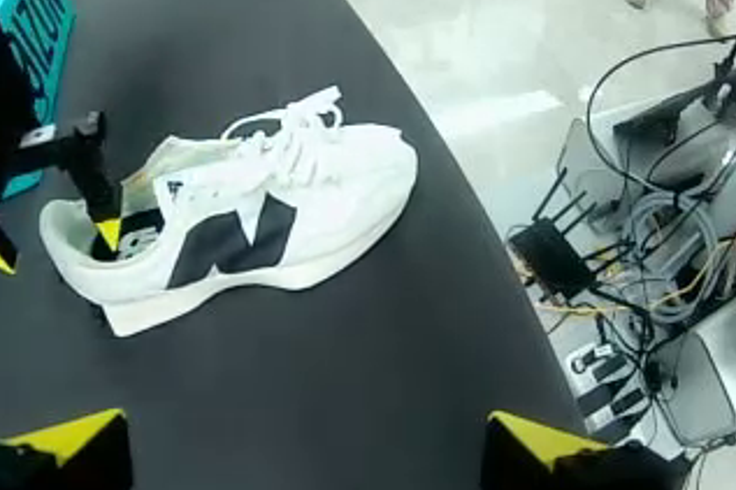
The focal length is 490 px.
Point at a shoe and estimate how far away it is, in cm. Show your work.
Location: (247, 207)
Endpoints: (211, 139), (255, 284)
Size in pixels = sqrt((255 - 211)**2 + (284 - 139)**2) = 152 px
True size ~ 11.1 cm
Depth = focal length * true size / size in pixels = 490 * 11.1 / 152 = 35.8 cm
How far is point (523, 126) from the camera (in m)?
1.381
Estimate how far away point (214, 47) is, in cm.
56.2
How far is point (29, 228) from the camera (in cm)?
46.5
